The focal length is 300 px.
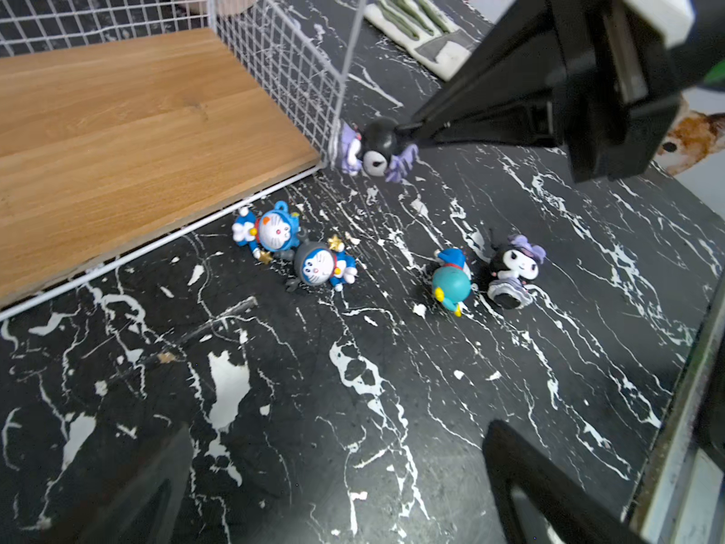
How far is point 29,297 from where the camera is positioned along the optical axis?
162 mm

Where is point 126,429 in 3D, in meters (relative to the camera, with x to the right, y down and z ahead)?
(-0.126, 0.078, 0.154)

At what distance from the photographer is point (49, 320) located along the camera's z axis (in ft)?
0.532

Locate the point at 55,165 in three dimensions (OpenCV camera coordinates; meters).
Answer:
(-0.206, -0.067, 0.187)

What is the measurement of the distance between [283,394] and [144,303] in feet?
0.336

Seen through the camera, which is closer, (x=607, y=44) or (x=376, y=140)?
(x=607, y=44)

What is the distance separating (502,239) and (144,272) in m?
0.305

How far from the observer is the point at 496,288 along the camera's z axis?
25.8 centimetres

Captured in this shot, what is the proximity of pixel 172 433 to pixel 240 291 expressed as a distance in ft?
0.427

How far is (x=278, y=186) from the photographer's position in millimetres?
247

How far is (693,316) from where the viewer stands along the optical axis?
1.143 feet

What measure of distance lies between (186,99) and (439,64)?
1.066 feet

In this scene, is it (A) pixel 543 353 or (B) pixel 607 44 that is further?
(A) pixel 543 353

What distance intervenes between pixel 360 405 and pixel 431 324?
82mm

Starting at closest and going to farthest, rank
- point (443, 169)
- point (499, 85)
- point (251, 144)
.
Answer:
1. point (499, 85)
2. point (251, 144)
3. point (443, 169)

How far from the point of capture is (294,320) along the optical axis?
0.685ft

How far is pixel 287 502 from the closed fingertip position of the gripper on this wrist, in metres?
0.103

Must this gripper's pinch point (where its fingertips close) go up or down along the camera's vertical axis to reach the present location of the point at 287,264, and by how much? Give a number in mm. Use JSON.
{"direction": "up", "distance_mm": 54}

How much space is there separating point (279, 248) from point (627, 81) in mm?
185

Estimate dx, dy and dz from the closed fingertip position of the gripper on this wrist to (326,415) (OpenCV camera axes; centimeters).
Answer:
(-1.6, 3.5, 9.4)

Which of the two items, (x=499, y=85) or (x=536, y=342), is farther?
(x=536, y=342)

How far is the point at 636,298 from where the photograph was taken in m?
0.332

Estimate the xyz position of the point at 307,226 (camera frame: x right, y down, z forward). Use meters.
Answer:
(-0.046, -0.035, 0.244)

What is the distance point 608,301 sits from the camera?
1.044 feet

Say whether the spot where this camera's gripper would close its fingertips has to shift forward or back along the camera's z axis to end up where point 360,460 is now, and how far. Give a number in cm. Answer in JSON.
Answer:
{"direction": "forward", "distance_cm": 9.0}

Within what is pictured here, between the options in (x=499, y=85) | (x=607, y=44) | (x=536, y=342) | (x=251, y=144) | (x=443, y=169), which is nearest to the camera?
(x=607, y=44)

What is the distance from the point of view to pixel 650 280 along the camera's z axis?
13.88 inches
